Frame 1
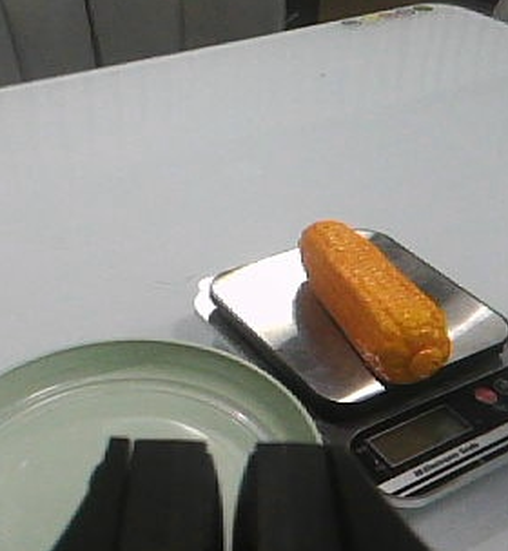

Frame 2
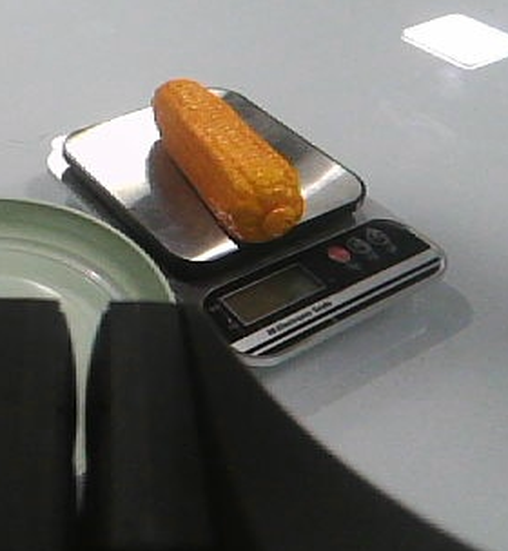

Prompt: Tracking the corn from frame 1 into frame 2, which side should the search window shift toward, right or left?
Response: left

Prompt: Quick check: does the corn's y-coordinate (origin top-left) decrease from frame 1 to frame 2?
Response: yes

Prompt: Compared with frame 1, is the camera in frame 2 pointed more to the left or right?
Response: right

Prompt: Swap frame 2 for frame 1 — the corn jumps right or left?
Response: right

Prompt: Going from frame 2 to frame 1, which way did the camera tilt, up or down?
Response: up

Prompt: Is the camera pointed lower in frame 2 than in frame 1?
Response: yes

